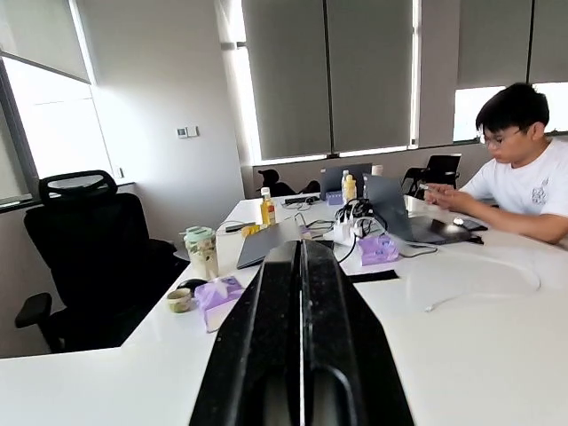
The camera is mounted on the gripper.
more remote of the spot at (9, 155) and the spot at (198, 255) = spot at (9, 155)
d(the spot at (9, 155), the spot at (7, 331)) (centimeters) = 85.6
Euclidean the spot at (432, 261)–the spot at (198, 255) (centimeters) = 67.3
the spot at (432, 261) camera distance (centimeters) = 78.2
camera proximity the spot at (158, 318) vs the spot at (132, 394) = spot at (132, 394)
